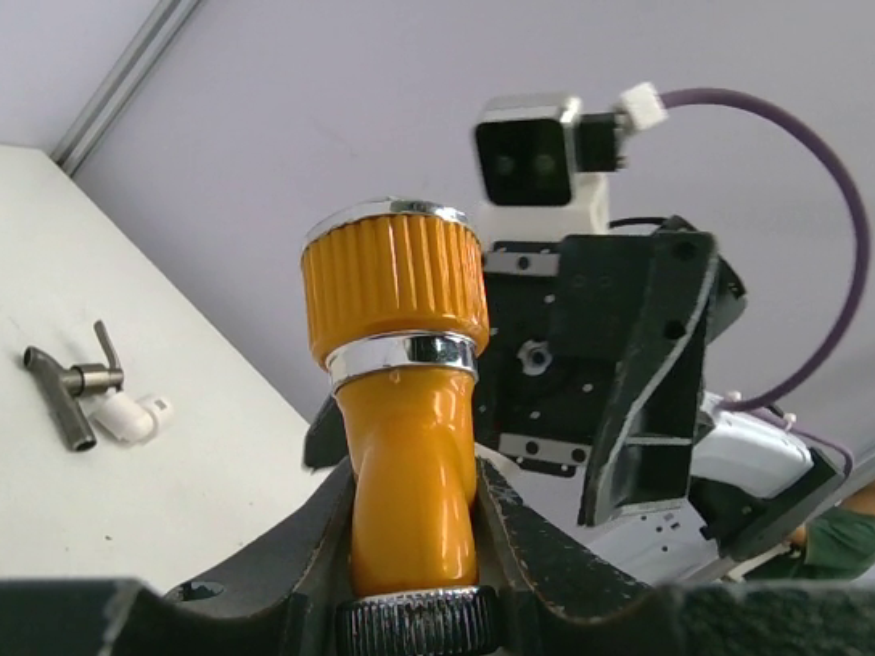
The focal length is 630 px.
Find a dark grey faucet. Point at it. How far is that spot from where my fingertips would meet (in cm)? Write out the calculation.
Where the fingertips would meet: at (419, 468), depth ≈ 14.9 cm
Dark grey faucet: at (63, 385), depth ≈ 54.5 cm
Ahead = object depth − fingertip depth = 54.5 − 14.9 = 39.6 cm
Right of the fingertips ≈ -31.4 cm
Down from the fingertips ≈ -2.6 cm
Total distance = √(ahead² + right² + down²) = √(39.6² + (-31.4)² + (-2.6)²) = 50.6 cm
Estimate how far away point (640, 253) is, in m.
0.24
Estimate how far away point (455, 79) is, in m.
0.76
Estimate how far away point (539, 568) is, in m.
0.08
